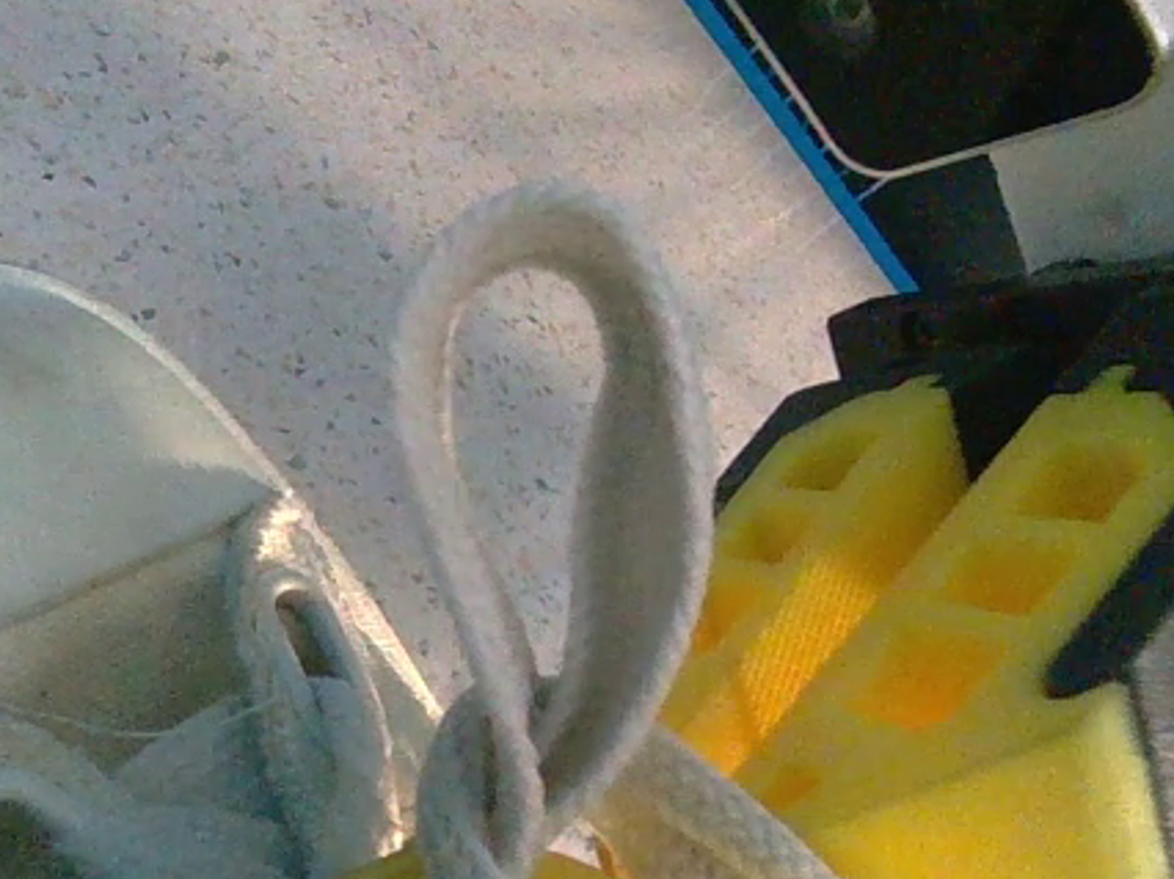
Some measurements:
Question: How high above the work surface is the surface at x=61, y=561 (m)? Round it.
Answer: 0.05 meters

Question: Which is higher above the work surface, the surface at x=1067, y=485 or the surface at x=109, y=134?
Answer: the surface at x=1067, y=485

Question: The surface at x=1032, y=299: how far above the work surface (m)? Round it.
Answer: 0.12 meters

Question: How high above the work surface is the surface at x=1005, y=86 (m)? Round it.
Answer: 0.13 meters

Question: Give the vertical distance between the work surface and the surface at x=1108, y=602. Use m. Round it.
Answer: 0.12 meters

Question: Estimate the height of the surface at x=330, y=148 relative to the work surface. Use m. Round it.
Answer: 0.00 meters

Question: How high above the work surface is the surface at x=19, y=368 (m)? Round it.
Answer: 0.05 meters

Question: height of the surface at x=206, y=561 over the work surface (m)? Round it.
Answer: 0.05 meters

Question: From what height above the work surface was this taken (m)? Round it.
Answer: 0.14 meters

